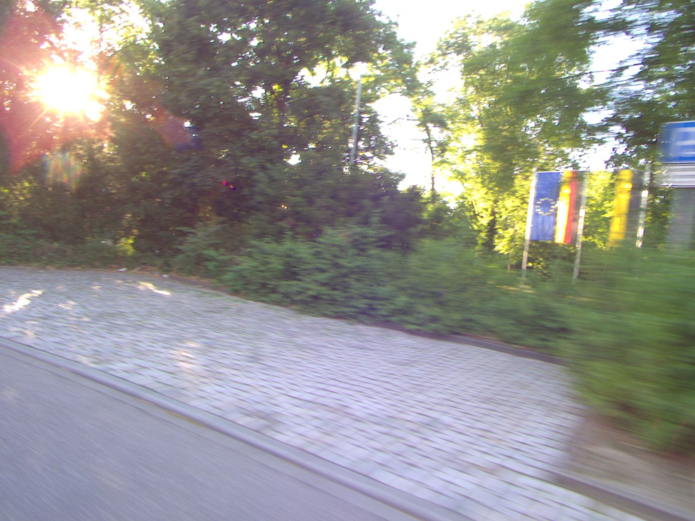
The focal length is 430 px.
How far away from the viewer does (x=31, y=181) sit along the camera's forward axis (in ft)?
45.1

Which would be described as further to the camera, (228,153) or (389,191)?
(228,153)

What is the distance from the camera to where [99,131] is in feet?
46.5

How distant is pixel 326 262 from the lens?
969 centimetres

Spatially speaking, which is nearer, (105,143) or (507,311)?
(507,311)

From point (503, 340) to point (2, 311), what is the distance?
334 inches

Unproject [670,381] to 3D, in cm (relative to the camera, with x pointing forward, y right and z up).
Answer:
(365, 289, -105)

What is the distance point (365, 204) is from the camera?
10166mm

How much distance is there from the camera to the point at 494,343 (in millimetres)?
7494

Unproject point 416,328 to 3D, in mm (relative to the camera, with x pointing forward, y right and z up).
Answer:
(8228, 1344, -1262)

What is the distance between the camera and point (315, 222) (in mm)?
10900

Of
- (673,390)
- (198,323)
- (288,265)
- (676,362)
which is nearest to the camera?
(676,362)

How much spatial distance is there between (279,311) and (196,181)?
18.9 ft

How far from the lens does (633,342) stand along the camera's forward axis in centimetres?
414

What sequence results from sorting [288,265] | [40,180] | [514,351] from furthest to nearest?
[40,180] → [288,265] → [514,351]

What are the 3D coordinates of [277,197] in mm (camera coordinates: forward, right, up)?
(11595, -1841, 1614)

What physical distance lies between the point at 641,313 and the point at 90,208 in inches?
596

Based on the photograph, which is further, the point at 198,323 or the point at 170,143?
the point at 170,143

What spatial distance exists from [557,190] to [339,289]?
5471mm

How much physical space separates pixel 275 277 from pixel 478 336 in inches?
208

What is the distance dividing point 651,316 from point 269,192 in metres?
9.21

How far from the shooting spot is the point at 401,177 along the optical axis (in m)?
11.0

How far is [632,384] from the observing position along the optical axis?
3.85 meters
